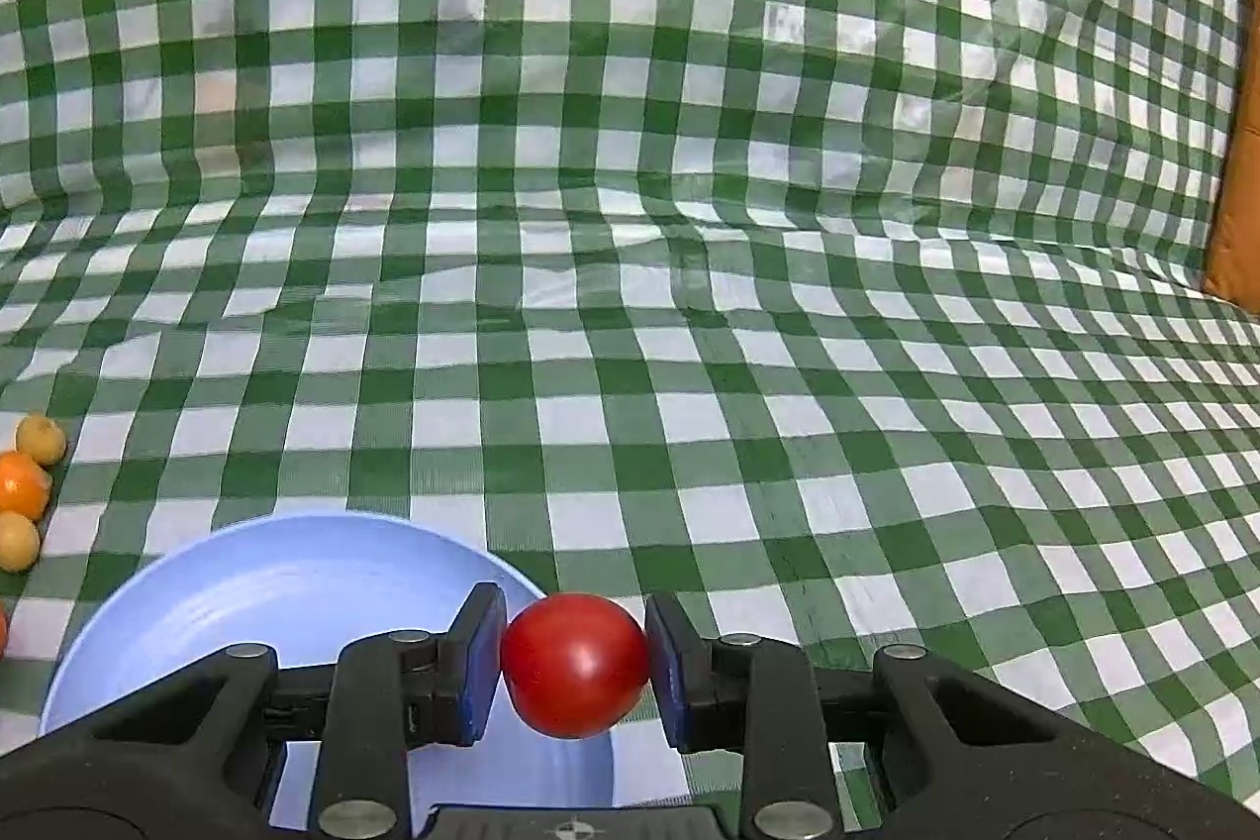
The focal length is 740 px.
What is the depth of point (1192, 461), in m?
0.41
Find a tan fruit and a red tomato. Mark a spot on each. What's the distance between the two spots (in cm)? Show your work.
Tan fruit: pixel (41, 440), depth ≈ 30.7 cm
Red tomato: pixel (574, 655), depth ≈ 12.7 cm
Gap across the image ≈ 27.5 cm
Depth gap = 30.7 - 12.7 = 18.0 cm
Total distance = sqrt(gap across the image^2 + depth gap^2) = sqrt(27.5^2 + 18.0^2) = 32.9 cm
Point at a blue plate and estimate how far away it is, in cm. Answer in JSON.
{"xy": [294, 582], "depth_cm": 27.8}
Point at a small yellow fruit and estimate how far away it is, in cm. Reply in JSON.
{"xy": [14, 538], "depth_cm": 26.3}
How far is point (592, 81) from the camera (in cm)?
51.3
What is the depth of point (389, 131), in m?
0.51
